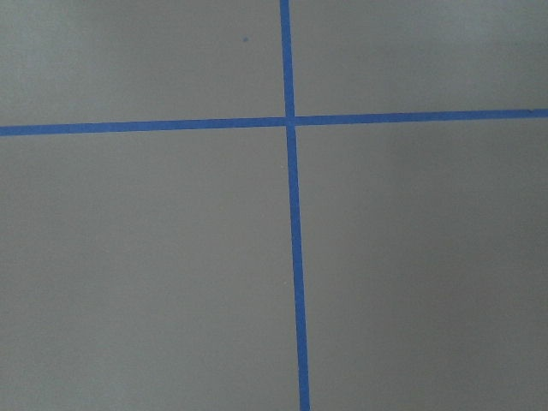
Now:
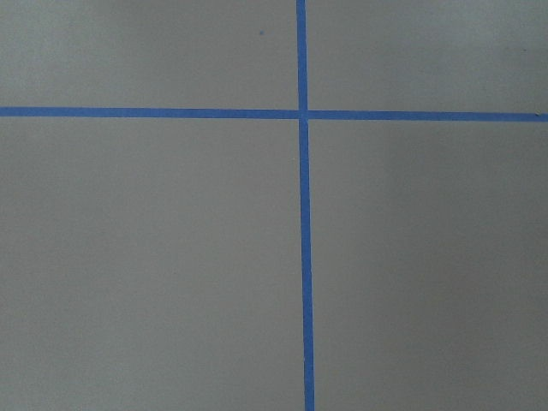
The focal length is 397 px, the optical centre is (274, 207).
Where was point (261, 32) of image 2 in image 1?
[245, 39]
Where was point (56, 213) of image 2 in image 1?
[46, 231]
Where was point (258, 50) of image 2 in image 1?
[242, 58]
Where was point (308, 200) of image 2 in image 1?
[299, 208]
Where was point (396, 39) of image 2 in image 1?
[383, 40]
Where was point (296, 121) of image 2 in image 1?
[284, 128]
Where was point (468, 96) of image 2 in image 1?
[459, 94]
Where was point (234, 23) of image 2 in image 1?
[217, 31]
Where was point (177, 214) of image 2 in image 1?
[167, 227]
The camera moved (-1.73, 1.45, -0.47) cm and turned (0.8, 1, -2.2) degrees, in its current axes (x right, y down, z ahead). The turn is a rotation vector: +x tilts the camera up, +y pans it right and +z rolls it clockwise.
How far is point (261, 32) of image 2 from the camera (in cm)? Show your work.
Match in image 1: (245, 39)
Lens distortion: small
Corrected for the turn = (245, 39) rotated by (-0.8, -1, 2.2) degrees = (245, 44)
Disparity in x = 245 - 261 = -16 px
Pixels from centre = 245 - 274 = -29 px
Depth = (focal length * move right - pixels from centre * move ahead) / disparity = (397 * (-1.73) - (-29) * (-0.47)) / (-16) = (-686.81 - 13.63) / (-16) = -700.44 / (-16) = 43.8 cm
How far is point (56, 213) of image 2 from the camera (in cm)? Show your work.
Match in image 1: (46, 231)
Lens distortion: small
Corrected for the turn = (46, 231) rotated by (-0.8, -1, 2.2) degrees = (36, 228)
Disparity in x = 36 - 56 = -20 px
Pixels from centre = 36 - 274 = -238 px
Depth = (focal length * move right - pixels from centre * move ahead) / disparity = (397 * (-1.73) - (-238) * (-0.47)) / (-20) = (-686.81 - 111.86) / (-20) = -798.67 / (-20) = 39.9 cm
